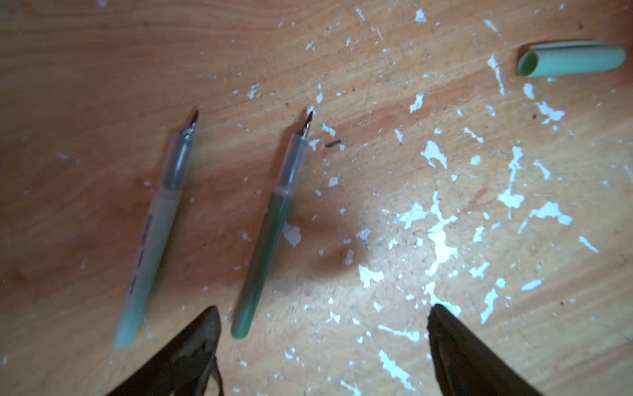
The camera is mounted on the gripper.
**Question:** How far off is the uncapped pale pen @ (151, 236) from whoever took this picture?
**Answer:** Approximately 112 mm.

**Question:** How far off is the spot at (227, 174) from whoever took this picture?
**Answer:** Approximately 123 mm.

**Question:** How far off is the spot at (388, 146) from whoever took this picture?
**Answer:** Approximately 131 mm.

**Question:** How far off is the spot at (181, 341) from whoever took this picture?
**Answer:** Approximately 71 mm.

